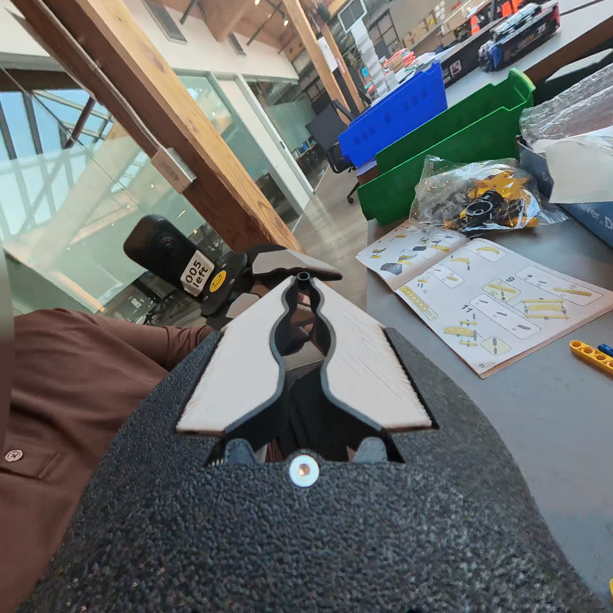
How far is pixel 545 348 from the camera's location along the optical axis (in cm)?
21.6

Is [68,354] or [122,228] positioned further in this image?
[122,228]

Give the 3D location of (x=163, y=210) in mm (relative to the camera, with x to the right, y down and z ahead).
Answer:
(-2005, -1339, 3601)

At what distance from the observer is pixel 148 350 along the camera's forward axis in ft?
1.467

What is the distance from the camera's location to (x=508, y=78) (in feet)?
1.595

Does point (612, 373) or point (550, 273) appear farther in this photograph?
point (550, 273)

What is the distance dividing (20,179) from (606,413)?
3915 millimetres

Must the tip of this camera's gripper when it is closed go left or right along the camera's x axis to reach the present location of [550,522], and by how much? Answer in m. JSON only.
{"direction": "right", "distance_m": 0.144}

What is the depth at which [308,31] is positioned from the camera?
3.861m

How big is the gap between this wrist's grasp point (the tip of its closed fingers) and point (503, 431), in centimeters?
18.9

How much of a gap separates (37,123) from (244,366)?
413.1cm

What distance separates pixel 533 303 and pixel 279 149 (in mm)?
5644

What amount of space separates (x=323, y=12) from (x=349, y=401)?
6655 mm

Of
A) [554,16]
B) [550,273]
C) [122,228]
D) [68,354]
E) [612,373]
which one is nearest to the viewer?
[612,373]

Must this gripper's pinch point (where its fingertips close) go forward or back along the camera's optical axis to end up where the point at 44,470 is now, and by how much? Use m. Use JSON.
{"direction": "forward", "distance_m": 0.111}

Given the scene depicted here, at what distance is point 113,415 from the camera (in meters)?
0.326

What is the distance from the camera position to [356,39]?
322.8cm

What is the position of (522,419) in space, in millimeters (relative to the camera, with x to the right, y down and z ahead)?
(162, 85, 192)

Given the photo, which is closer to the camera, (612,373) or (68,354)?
(612,373)

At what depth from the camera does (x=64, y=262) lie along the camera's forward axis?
2.520 metres

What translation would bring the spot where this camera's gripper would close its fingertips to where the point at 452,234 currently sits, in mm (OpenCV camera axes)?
(219, -93, 232)

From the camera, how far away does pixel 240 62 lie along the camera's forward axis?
4490mm

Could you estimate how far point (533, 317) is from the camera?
0.782ft

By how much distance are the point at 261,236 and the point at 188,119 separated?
15.90 inches

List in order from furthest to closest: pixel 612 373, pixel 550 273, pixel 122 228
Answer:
1. pixel 122 228
2. pixel 550 273
3. pixel 612 373

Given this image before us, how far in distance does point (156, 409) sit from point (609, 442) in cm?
25.1

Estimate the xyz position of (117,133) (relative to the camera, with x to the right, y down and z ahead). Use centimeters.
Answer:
(-235.7, -215.8, 321.0)
